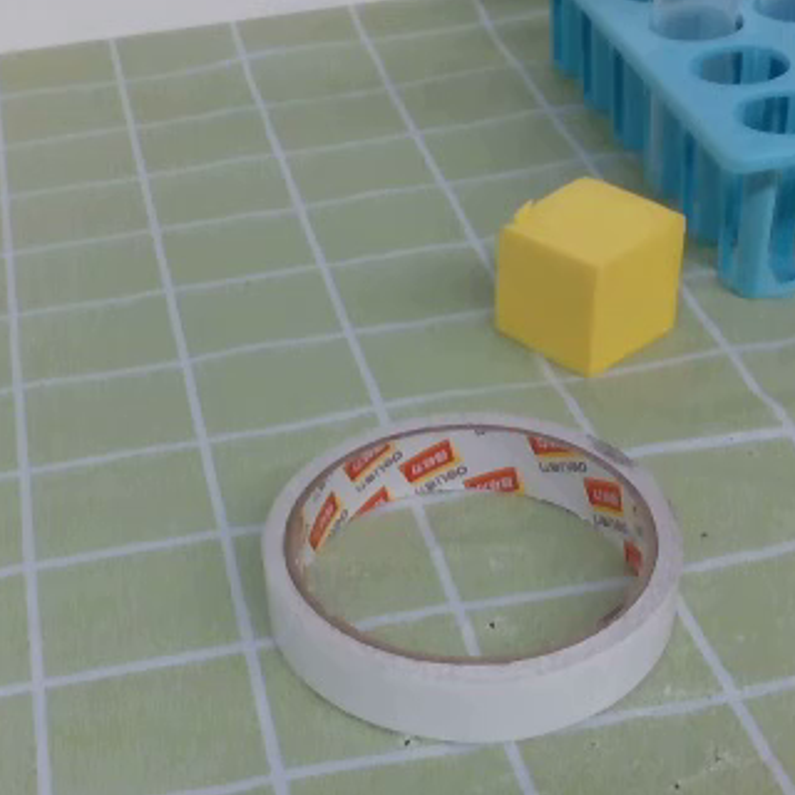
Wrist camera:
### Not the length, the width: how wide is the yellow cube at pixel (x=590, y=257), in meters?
0.049

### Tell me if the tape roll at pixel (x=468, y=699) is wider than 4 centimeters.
yes

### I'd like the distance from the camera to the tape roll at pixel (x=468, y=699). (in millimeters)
313

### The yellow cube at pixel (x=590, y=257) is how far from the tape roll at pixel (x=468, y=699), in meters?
0.145

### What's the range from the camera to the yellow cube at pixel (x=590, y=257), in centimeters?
39.9

